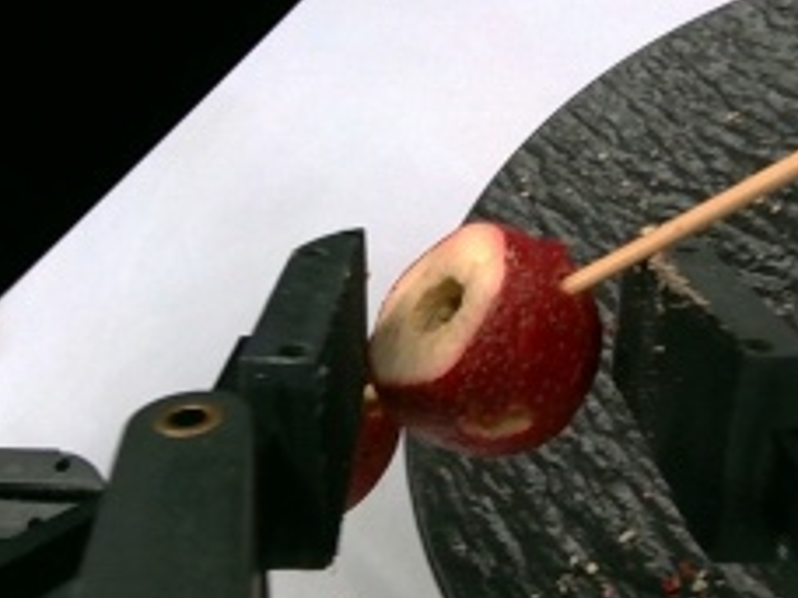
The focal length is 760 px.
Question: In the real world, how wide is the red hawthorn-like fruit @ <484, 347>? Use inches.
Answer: ~1.1 in.

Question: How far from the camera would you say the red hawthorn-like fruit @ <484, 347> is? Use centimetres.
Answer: ~8.8 cm.

